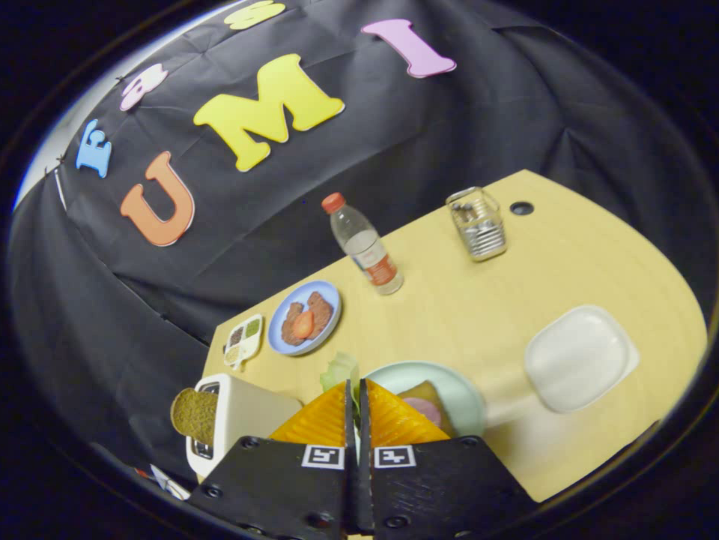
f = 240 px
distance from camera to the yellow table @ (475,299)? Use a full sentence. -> The yellow table @ (475,299) appears at a camera distance of 355 millimeters.
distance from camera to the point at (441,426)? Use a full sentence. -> The point at (441,426) appears at a camera distance of 220 millimeters.
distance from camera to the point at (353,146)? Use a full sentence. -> The point at (353,146) appears at a camera distance of 581 millimeters.
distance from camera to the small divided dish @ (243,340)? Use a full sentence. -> The small divided dish @ (243,340) appears at a camera distance of 585 millimeters.
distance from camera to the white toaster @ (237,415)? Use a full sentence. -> The white toaster @ (237,415) appears at a camera distance of 220 millimeters.
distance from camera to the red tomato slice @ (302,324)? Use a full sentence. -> The red tomato slice @ (302,324) appears at a camera distance of 498 millimeters.
